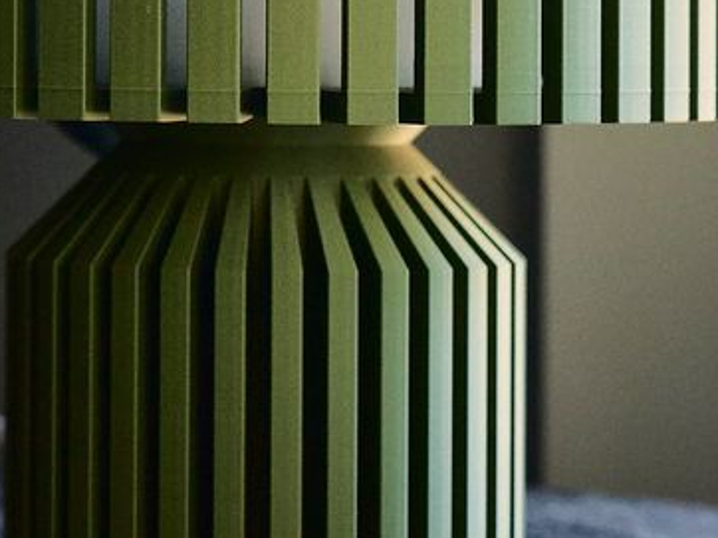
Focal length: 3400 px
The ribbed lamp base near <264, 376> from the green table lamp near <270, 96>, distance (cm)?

approx 9.7 cm

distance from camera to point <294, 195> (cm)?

Approximately 91.3 cm.

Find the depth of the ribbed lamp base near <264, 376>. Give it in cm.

Roughly 89.9 cm from the viewpoint.

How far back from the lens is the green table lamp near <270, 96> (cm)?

Maybe 83.6 cm.

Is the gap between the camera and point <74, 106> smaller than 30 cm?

No

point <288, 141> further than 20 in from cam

Yes

